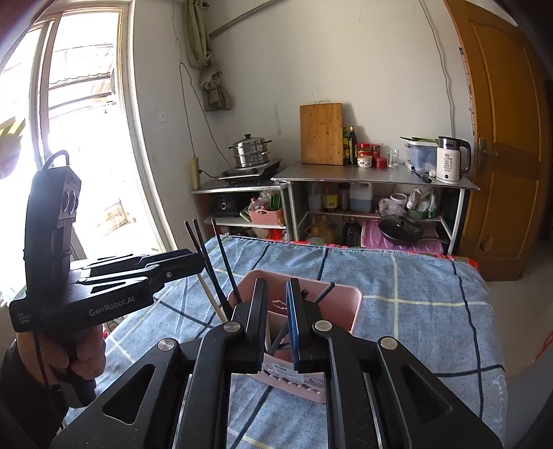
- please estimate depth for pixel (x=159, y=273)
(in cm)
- 13.8 cm, roughly.
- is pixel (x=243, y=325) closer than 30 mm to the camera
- No
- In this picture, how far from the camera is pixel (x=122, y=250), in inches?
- Close to 91.2 in.
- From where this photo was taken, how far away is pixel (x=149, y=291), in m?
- Roughly 0.108 m from the viewpoint.
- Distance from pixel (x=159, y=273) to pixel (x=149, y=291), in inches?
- Around 1.3 in.
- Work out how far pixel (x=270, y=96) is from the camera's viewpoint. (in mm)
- About 1363 mm from the camera.
